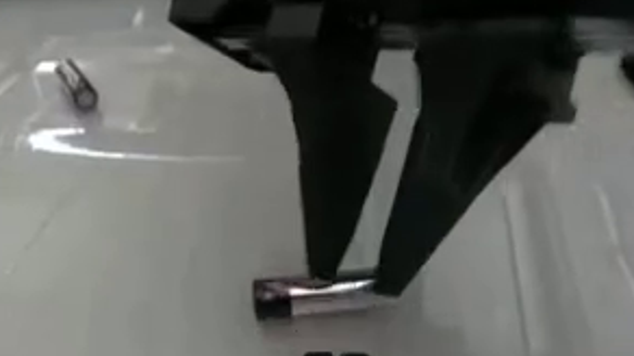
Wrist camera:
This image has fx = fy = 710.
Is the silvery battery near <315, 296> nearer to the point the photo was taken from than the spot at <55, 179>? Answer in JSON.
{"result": true}

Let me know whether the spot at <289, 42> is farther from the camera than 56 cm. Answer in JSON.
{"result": false}

